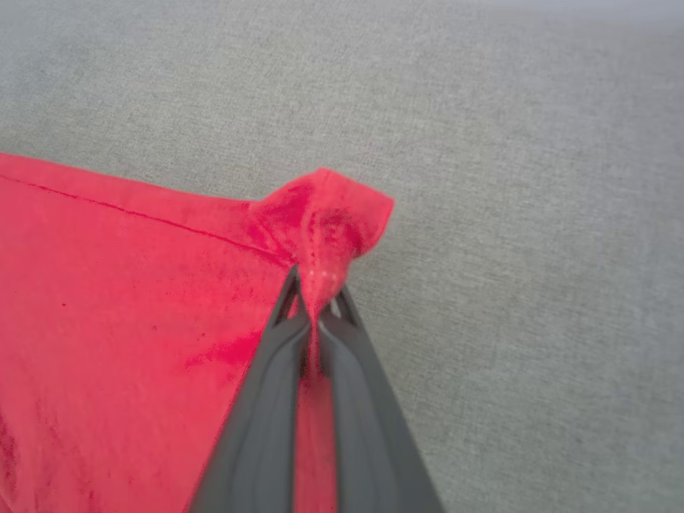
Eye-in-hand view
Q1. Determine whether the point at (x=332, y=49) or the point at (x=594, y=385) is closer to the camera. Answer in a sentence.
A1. Between the point at (x=332, y=49) and the point at (x=594, y=385), the one closer to the camera is the point at (x=594, y=385).

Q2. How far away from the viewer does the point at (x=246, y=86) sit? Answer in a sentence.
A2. Relative to the camera, the point at (x=246, y=86) sits at a depth of 24.5 centimetres.

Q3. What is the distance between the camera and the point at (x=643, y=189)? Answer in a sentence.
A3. The depth at the point at (x=643, y=189) is 20.4 centimetres.

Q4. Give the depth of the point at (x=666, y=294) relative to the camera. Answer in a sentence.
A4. Measured from the camera, the point at (x=666, y=294) is 18.7 centimetres away.

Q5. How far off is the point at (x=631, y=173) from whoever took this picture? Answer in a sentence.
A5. The point at (x=631, y=173) appears at a camera distance of 20.7 centimetres.

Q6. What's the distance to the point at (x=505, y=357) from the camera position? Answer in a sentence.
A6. The point at (x=505, y=357) is at a depth of 18.2 centimetres.

